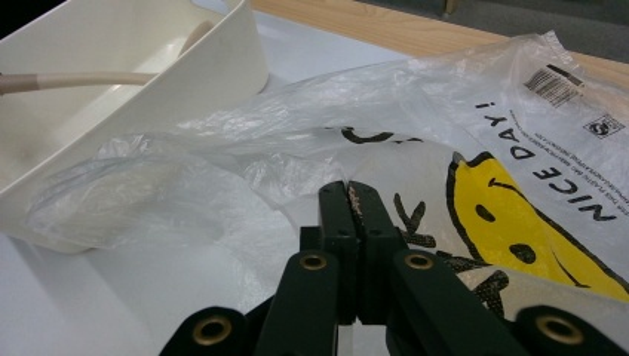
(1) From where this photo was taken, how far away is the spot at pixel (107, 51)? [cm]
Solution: The camera is 37.6 centimetres from the spot at pixel (107, 51).
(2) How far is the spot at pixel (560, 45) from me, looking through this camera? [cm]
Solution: I'd say 26.3 centimetres.
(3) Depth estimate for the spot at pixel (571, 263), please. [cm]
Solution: Around 19.1 centimetres.
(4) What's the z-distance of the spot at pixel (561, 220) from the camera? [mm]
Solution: The spot at pixel (561, 220) sits about 210 millimetres away.
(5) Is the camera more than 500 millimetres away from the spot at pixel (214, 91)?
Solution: no
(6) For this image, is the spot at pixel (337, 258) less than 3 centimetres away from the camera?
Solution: no
